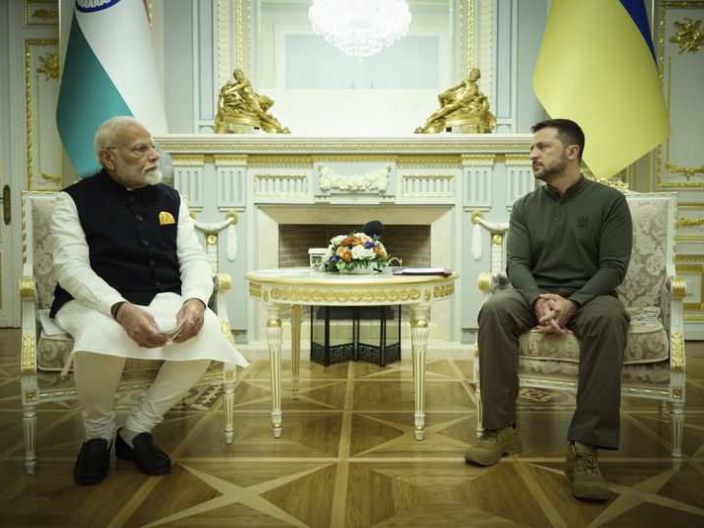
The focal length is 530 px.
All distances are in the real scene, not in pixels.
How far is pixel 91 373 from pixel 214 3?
3371mm

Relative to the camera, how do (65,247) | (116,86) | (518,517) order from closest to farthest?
(518,517) < (65,247) < (116,86)

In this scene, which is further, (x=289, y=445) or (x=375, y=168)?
(x=375, y=168)

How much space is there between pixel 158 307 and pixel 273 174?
211 centimetres

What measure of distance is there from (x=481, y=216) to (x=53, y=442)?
2.86 meters

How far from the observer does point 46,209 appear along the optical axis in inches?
87.5

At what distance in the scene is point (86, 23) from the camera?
3.69 m

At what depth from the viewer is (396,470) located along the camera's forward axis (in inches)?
73.3

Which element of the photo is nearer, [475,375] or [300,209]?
[475,375]

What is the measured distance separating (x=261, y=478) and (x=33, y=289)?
1.07m

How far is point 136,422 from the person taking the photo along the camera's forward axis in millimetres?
1861

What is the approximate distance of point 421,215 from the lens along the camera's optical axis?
394 centimetres

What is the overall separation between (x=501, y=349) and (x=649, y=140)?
2.36 metres

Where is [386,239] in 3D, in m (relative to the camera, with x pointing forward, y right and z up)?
(4.61, 0.30, 0.22)

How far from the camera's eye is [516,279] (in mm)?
2069

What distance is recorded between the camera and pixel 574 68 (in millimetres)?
3515

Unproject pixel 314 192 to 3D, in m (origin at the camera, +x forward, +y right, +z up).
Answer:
(3.84, -0.27, 0.52)

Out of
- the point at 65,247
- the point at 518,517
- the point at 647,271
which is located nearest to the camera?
the point at 518,517

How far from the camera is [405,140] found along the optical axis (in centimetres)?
369

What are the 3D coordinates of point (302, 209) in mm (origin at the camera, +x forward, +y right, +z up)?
(3947, -368, 406)

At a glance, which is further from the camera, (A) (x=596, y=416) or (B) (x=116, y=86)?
(B) (x=116, y=86)

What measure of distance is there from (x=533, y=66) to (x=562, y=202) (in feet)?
8.13

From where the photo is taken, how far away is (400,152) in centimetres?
376
